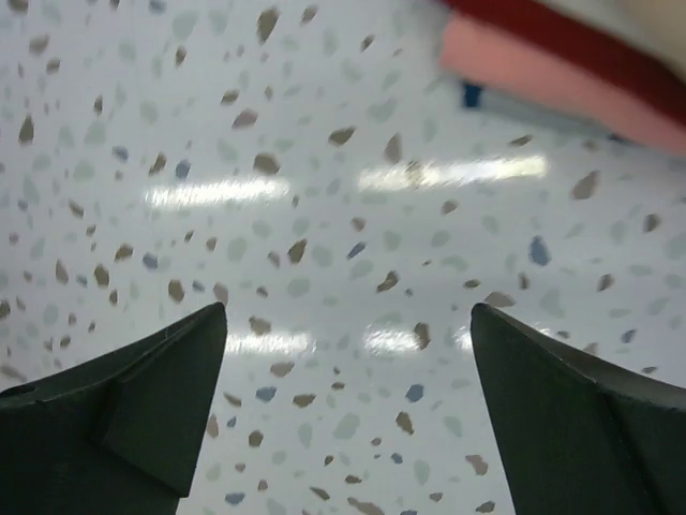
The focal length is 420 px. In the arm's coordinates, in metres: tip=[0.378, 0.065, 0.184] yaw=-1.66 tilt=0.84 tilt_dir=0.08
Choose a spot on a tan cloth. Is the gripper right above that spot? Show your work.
Tan cloth: pixel (662, 16)
Spot straight below the gripper: (392, 275)
Offset right in the image ≈ 0.124 m
Offset up in the image ≈ 0.120 m
Image right, in the arm's axes = (cos(yaw), sin(yaw)) = (cos(-1.66), sin(-1.66)) = (-0.089, -0.996)
Image up, in the arm's axes = (-sin(yaw), cos(yaw)) = (0.996, -0.089)
Move = offset right * image right + offset up * image up = 0.124 * (-0.089, -0.996) + 0.120 * (0.996, -0.089) = (0.108, -0.134) m
Target = tip + move = (0.378, 0.065) + (0.108, -0.134) = (0.486, -0.069) m
Distance to move = sqrt(0.108^2 + (-0.134)^2) = 0.172 m
Lined up (within 0.02 m)? 0.172 >= 0.02, so no
